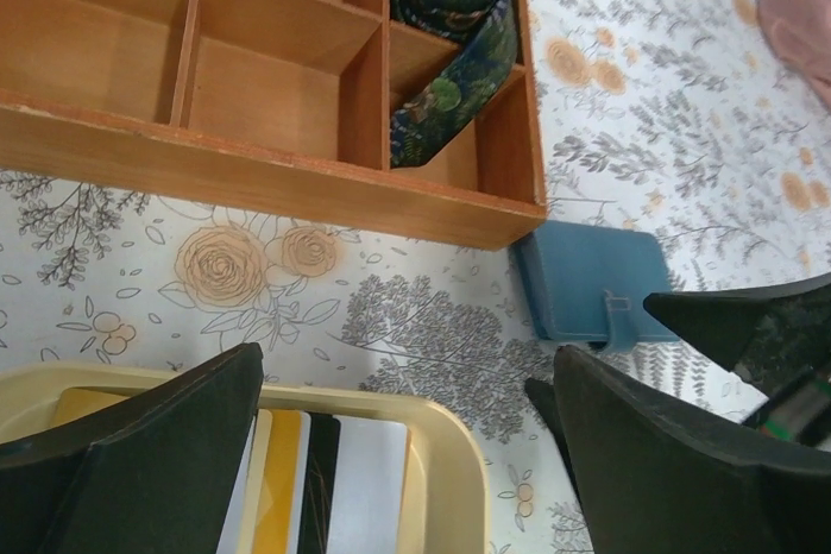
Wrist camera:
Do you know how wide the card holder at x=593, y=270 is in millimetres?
Around 74 millimetres, I'd say.
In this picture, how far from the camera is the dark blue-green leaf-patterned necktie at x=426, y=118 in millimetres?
264 millimetres from the camera.
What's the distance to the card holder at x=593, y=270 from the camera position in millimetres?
293 millimetres.
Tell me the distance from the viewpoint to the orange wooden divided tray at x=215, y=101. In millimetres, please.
Looks like 245 millimetres.
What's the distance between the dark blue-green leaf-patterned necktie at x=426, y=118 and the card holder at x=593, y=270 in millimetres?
127 millimetres or so.
